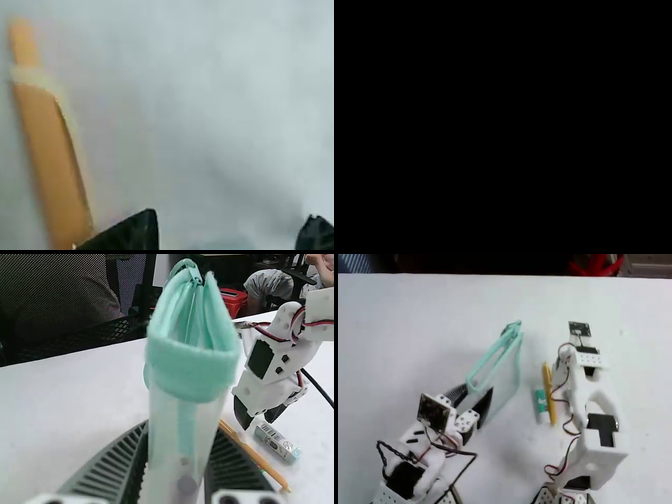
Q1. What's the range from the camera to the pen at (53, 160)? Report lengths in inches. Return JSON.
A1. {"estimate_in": 5.2}

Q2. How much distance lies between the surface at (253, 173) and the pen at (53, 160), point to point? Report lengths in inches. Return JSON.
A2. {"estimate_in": 2.2}

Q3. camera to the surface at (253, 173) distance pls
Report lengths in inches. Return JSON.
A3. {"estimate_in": 5.0}

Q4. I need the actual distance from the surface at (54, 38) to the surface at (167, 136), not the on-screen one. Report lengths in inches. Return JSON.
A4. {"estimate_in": 1.5}

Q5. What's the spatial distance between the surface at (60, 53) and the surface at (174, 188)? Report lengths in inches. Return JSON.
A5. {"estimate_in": 1.9}

